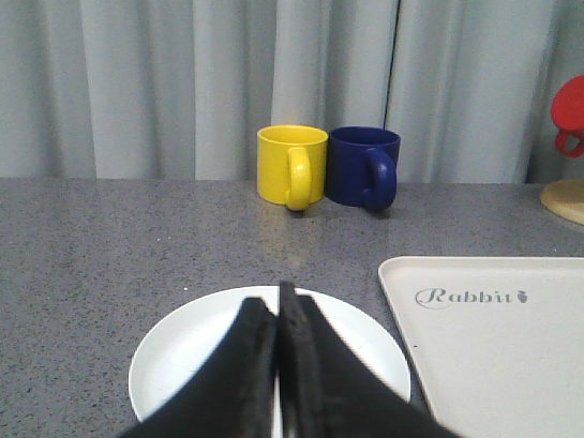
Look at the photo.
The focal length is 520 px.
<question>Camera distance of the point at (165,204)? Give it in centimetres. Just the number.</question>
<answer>64.6</answer>
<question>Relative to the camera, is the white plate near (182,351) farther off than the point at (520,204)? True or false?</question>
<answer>False</answer>
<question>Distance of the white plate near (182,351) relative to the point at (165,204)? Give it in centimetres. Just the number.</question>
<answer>29.2</answer>
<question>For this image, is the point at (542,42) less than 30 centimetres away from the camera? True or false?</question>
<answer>False</answer>
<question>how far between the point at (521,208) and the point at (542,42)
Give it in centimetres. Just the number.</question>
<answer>20.7</answer>
